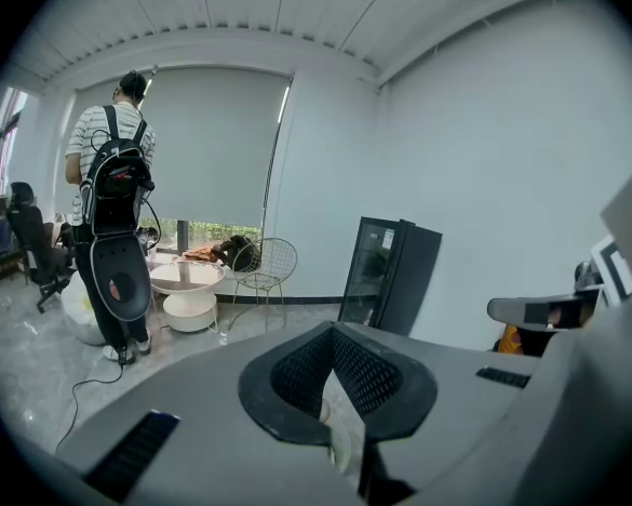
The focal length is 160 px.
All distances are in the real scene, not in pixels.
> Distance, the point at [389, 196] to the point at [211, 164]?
It's about 172.8 cm.
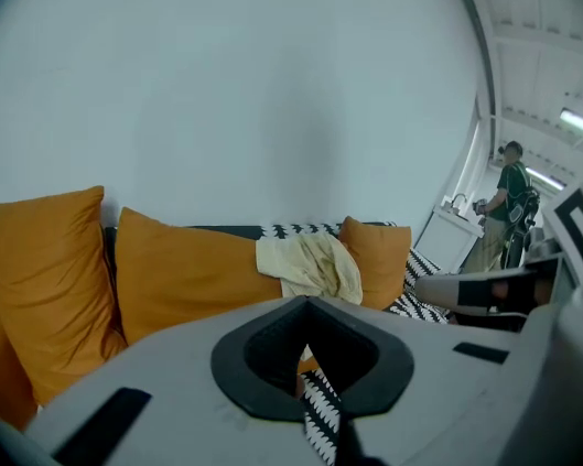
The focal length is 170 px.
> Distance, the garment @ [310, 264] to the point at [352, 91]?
It's about 50.5 cm.
